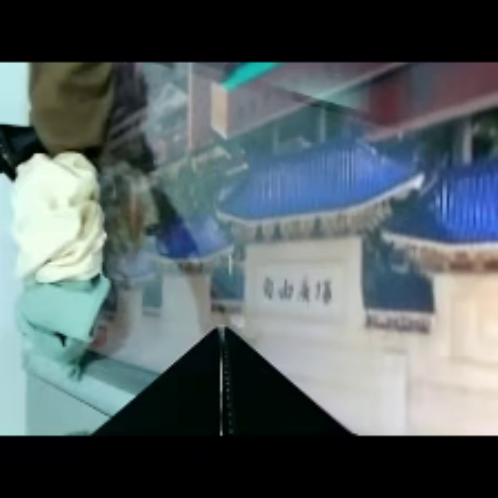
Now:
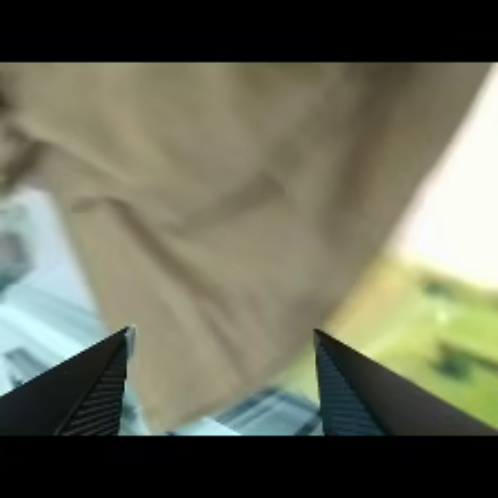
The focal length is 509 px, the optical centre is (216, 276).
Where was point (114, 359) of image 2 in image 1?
on the gripper
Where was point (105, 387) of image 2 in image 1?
on the gripper
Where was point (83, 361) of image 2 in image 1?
on the gripper
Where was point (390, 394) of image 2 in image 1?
on the gripper
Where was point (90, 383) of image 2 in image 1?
on the gripper
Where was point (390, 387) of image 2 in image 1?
on the gripper
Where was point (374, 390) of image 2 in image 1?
on the gripper
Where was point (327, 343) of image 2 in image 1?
on the gripper
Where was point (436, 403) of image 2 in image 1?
on the gripper
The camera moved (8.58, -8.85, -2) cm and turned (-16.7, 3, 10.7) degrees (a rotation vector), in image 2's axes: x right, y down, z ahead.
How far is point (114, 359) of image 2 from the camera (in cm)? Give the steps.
In image 1: it moves with the camera, so can't triangulate
Depth by eye ~ 17.5 cm
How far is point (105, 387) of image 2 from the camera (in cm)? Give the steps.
In image 1: it moves with the camera, so can't triangulate
Depth by eye ~ 16.8 cm
